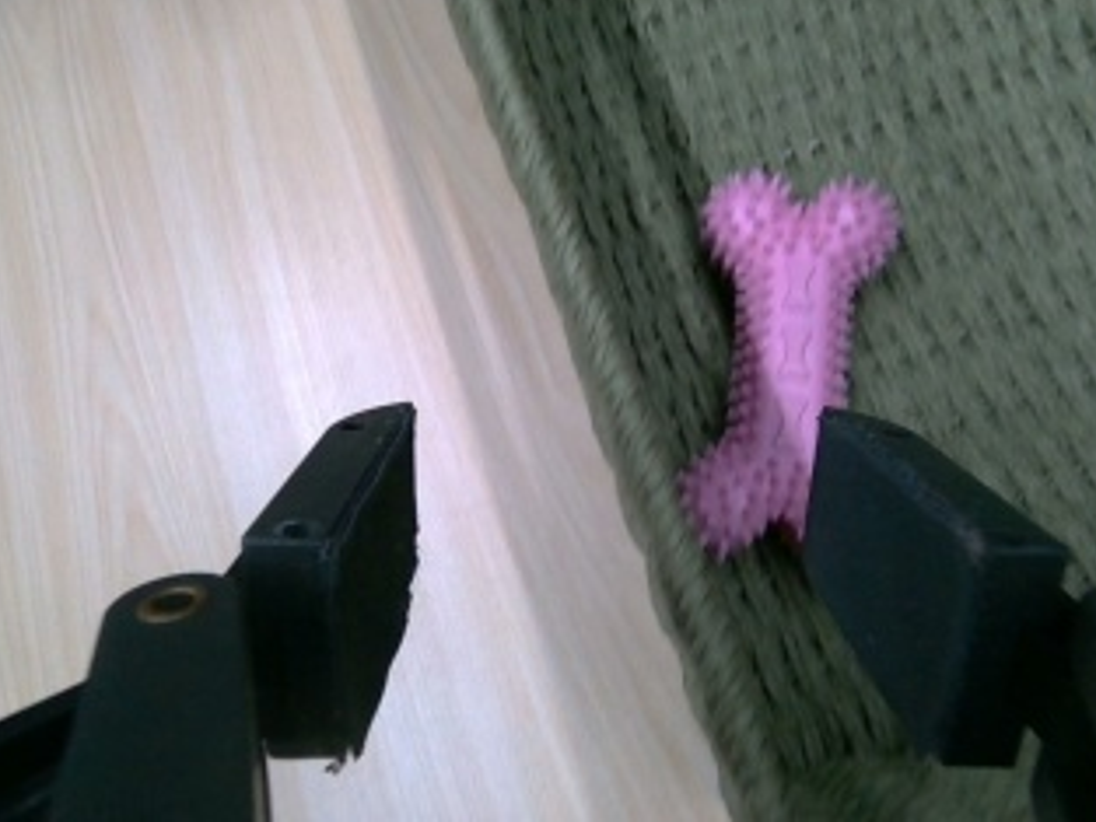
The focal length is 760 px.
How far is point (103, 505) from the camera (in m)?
0.28
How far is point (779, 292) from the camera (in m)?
0.22
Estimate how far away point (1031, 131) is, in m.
0.25
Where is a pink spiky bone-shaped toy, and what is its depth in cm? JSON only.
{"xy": [800, 253], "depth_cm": 22.2}
